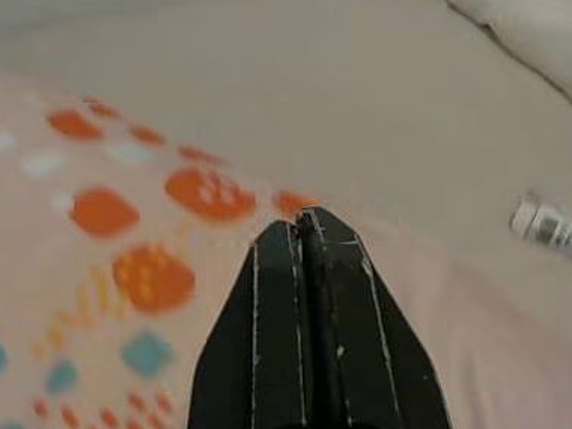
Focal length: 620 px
straight-line distance the pillow at (x=0, y=310) to point (x=261, y=310): 192 mm.
point (x=500, y=238) z-depth: 472 mm.
d(point (x=280, y=301), point (x=140, y=420)): 151 mm.
spatial distance point (x=21, y=179) to point (x=500, y=238): 343 mm.
the pillow at (x=0, y=310) camera depth: 237 mm.
point (x=21, y=179) camera range: 284 mm.
